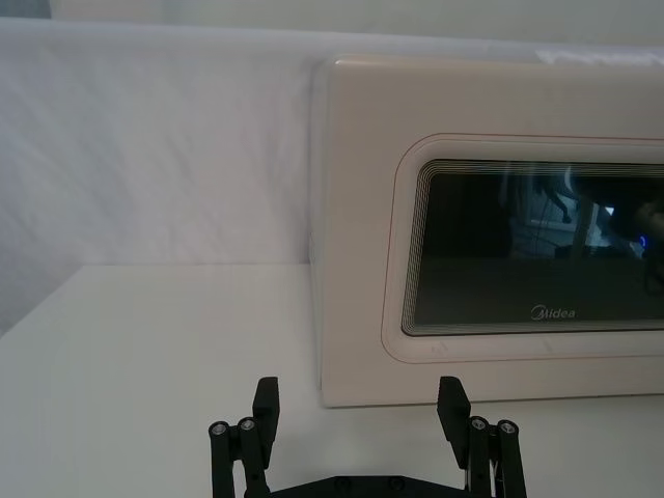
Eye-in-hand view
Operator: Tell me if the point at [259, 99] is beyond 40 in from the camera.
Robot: Nope
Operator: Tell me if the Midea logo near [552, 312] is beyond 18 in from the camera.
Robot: Nope
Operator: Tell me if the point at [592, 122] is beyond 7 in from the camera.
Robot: Yep
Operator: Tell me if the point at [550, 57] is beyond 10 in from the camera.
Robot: Yep
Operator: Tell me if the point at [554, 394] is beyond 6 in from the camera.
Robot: Yep
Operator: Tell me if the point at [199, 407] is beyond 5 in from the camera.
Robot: Yep
